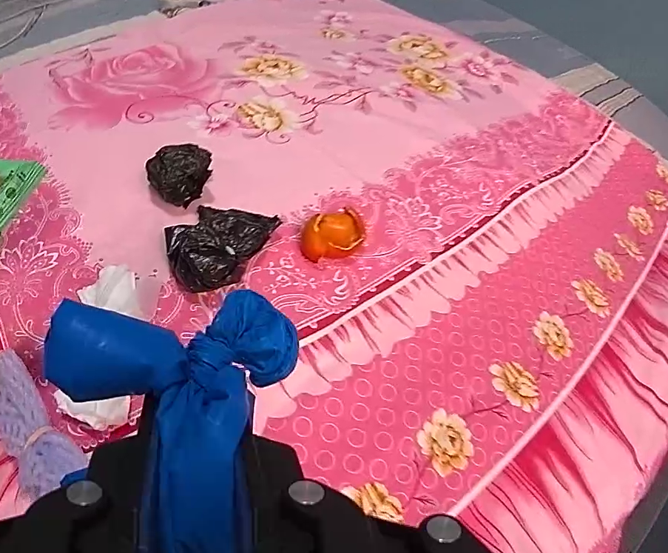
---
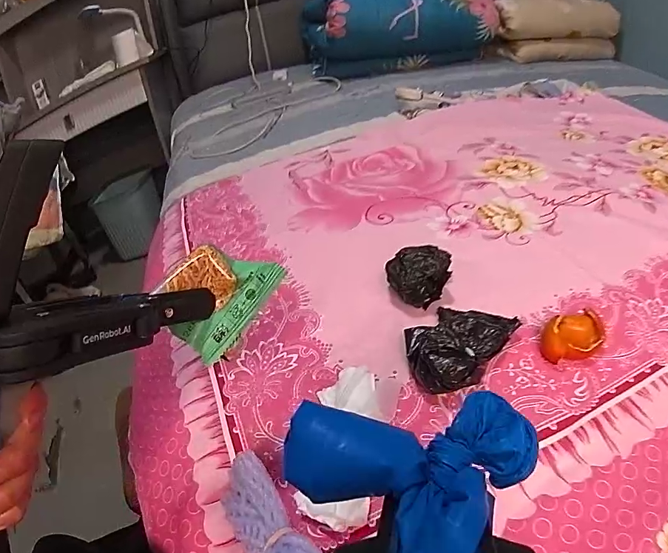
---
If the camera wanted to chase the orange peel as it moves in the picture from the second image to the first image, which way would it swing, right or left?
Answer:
Left
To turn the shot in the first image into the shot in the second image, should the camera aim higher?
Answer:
Yes
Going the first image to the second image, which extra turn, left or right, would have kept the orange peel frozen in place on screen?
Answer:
Right
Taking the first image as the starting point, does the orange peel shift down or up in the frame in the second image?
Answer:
Down
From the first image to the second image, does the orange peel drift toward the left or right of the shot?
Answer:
Right
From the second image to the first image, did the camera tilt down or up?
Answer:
Down
